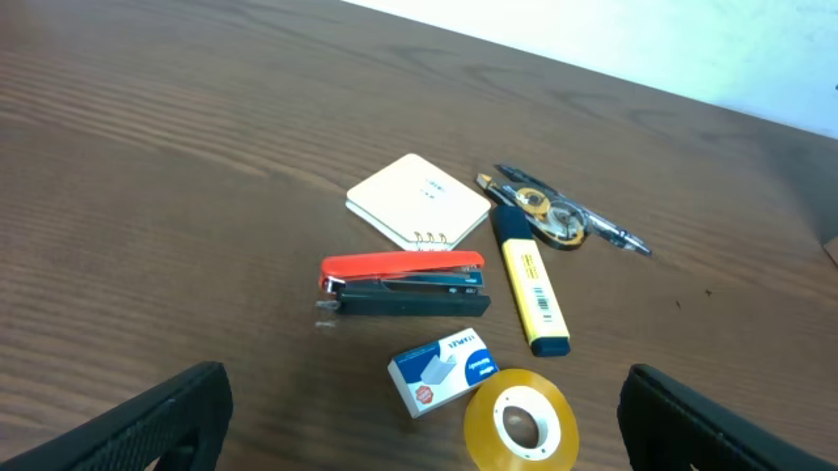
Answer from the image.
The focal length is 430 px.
Give me the in-plane correction for aiming the gripper at the tape roll at (516, 387).
Options: right 5.0 centimeters / up 9.6 centimeters | left 5.0 centimeters / down 9.6 centimeters | right 5.0 centimeters / down 9.6 centimeters | left 5.0 centimeters / up 9.6 centimeters
right 5.0 centimeters / down 9.6 centimeters
am i left of the yellow highlighter at (547, 335)
Options: No | Yes
Yes
Tell me how much farther the gripper must advance to line up with the yellow highlighter at (547, 335).
Options: 21.5 centimeters | 13.0 centimeters | 7.9 centimeters
13.0 centimeters
Project the fingertip-to-tape roll at (516, 387) vector onto the approach axis: how long is it?
Options: 9.3 centimeters | 4.6 centimeters
9.3 centimeters
